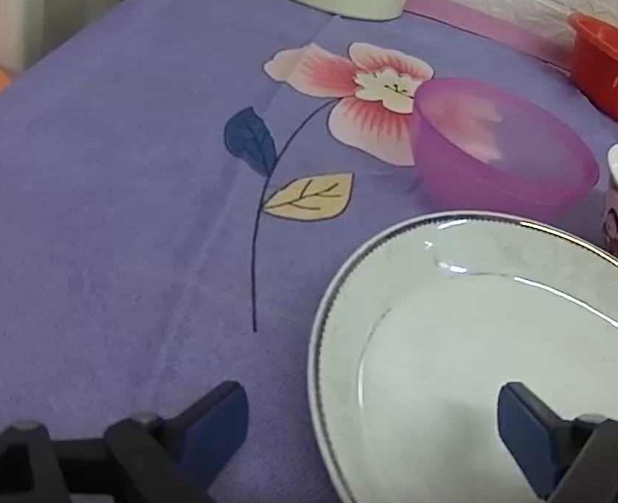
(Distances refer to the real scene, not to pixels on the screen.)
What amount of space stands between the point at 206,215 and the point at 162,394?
0.086 m

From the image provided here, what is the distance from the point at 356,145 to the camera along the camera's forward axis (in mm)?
291

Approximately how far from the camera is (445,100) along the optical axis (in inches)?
11.11

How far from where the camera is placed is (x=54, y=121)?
9.88 inches

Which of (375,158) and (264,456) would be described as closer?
(264,456)

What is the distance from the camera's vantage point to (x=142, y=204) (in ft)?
0.726

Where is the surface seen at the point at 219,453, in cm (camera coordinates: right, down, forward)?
(-2.3, 4.8, 12.4)

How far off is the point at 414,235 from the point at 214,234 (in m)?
0.079

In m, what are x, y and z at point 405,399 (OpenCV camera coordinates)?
(0.029, 0.046, 0.165)

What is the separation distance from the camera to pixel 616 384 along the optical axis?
0.178 meters

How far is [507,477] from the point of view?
0.489 feet

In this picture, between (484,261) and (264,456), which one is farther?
(484,261)

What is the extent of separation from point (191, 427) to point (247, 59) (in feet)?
0.919

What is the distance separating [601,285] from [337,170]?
0.449 feet

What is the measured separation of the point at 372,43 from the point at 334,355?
1.056 feet

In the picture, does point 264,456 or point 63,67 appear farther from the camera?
point 63,67

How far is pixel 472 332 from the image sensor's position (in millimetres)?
188

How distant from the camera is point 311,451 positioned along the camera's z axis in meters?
0.157

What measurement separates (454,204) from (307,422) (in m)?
0.131

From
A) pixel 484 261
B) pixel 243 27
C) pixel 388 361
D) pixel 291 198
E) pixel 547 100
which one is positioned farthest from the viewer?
pixel 547 100

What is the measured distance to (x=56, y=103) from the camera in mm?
262

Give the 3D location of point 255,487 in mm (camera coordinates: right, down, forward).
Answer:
(-17, 67, 146)

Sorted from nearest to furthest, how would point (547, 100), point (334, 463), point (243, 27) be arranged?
point (334, 463) → point (243, 27) → point (547, 100)
